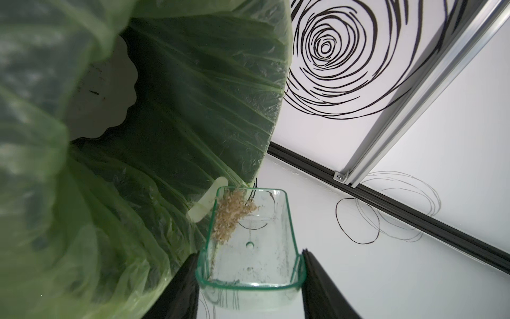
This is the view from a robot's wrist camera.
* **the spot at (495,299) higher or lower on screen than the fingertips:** Lower
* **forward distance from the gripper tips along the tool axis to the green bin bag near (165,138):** 16.0 centimetres
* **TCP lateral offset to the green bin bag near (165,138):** Left by 11.4 centimetres
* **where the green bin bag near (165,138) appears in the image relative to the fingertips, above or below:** Above
